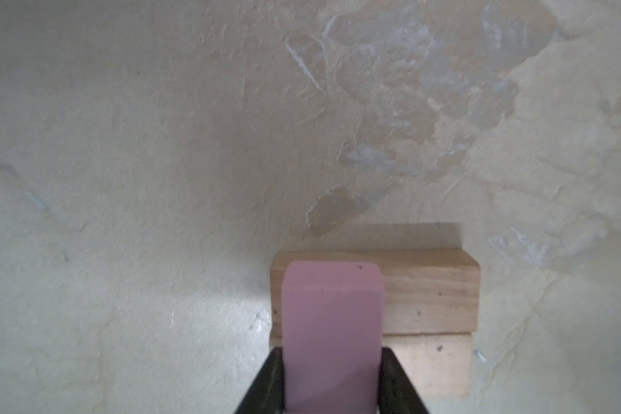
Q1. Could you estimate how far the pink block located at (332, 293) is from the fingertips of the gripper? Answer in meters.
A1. 0.022 metres.

